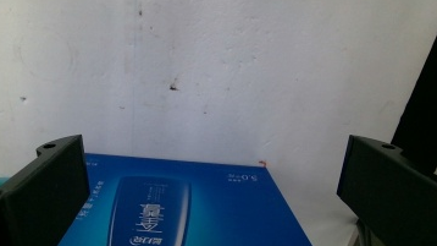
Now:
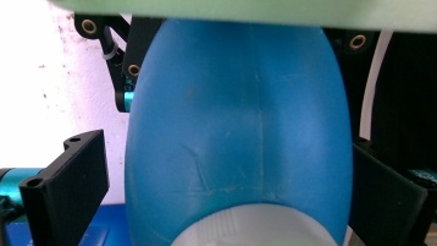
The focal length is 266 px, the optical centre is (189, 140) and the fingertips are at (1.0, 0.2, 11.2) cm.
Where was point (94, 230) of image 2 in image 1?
[173, 183]
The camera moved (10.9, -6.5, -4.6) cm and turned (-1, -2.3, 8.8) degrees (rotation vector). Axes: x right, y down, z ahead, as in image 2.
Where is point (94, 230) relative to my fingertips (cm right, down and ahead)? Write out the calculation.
Same point in image 1: (173, 183)
Lens distortion: small
Corrected for the turn = (173, 183) rotated by (1, 2.3, -8.8) degrees = (190, 179)
Disparity in x = 190 - 94 = 96 px
Pixels from centre = 190 - 189 = 1 px
Depth = (focal length * move right - pixels from centre * move ahead) / disparity = (266 * 10.9 - 1 * (-4.6)) / 96 = (2899.4 - (-4.6)) / 96 = 2904 / 96 = 30.2 cm
Right of the camera = (x - centre x) * depth / focal length = (94 - 189) * 30.2 / 266 = -10.8 cm
Down from the camera = (y - centre y) * depth / focal length = (230 - 140) * 30.2 / 266 = 10.2 cm
Offset = (right, down, depth) - fingertips = (-10.8, 10.2, 30.2) - (1.0, 0.2, 11.2) = (-11.8, 10.0, 19.0) cm
Between the fingers? no
